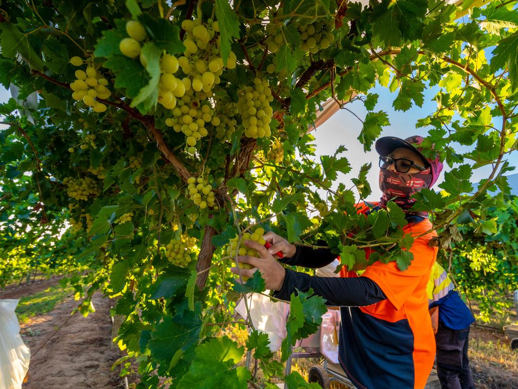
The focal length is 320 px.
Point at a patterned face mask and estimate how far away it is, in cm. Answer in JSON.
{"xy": [403, 188], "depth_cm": 125.0}
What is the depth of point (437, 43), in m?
0.72
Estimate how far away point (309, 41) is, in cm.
66.3
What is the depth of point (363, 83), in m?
0.87
